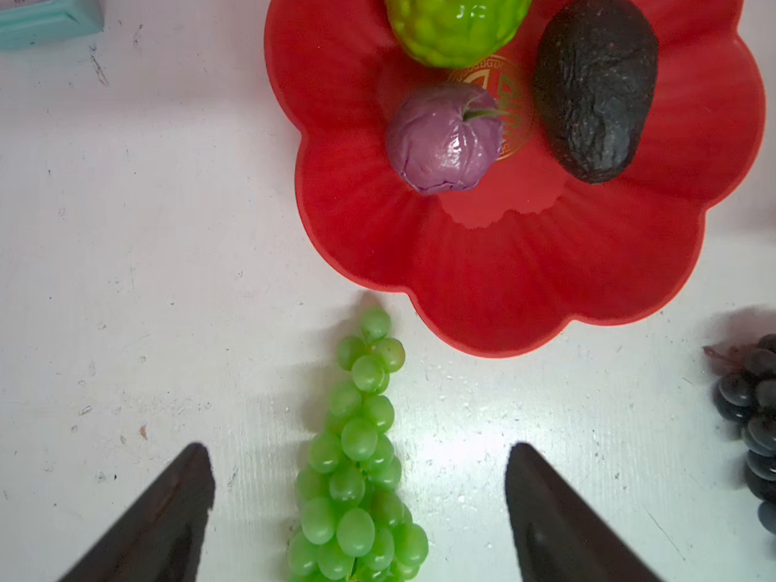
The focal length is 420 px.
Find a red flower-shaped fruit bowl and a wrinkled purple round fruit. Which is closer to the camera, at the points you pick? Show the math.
Red flower-shaped fruit bowl: pixel (537, 250), depth ≈ 24.6 cm
Wrinkled purple round fruit: pixel (447, 126), depth ≈ 19.6 cm
Comparison: 19.6 < 24.6
Closer: wrinkled purple round fruit
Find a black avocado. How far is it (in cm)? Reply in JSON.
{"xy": [595, 78], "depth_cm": 20.5}
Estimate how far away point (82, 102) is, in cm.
23.5
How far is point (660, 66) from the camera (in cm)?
23.5
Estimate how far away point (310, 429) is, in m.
0.25
